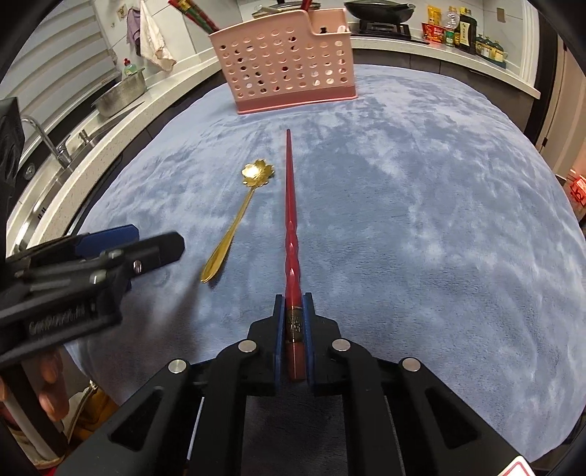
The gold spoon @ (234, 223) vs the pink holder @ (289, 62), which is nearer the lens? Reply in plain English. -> Should be the gold spoon.
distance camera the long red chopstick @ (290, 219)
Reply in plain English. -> Around 15.5 centimeters.
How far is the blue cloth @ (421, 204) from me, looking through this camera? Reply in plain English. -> 14.5 centimeters.
